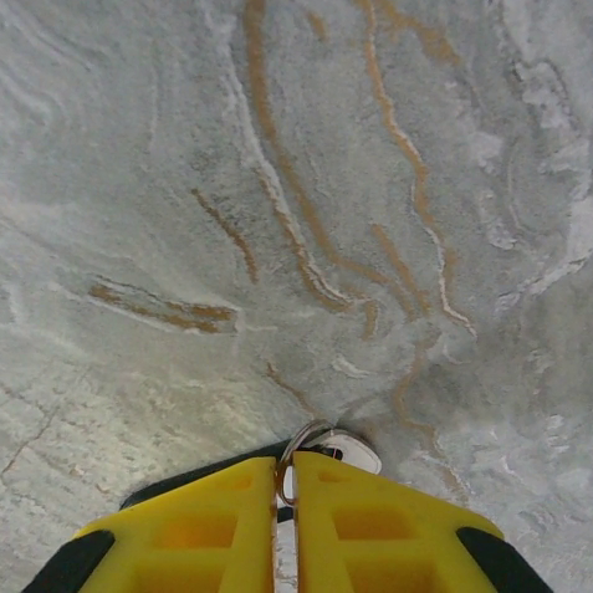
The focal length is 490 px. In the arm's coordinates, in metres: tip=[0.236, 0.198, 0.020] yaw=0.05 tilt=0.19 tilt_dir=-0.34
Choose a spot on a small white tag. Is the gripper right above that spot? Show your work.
Small white tag: at (354, 451)
Going straight down, the gripper lands at: (278, 446)
Gap right in the picture ≈ 0.017 m
Gap up in the picture ≈ -0.004 m
Picture right, in the arm's axes = (cos(yaw), sin(yaw)) = (cos(0.05), sin(0.05)) = (0.999, 0.050)
Picture up, in the arm's axes = (-sin(yaw), cos(yaw)) = (-0.050, 0.999)
Move = gap right · picture right + gap up · picture up = 0.017 · (0.999, 0.050) + (-0.004) · (-0.050, 0.999) = (0.017, -0.003) m
Goal = tip + move = (0.236, 0.198) + (0.017, -0.003) = (0.253, 0.195) m
Length of the move = √(0.017² + (-0.003)²) = 0.017 m
Lined up (within 0.02 m)? 0.017 < 0.02, so yes
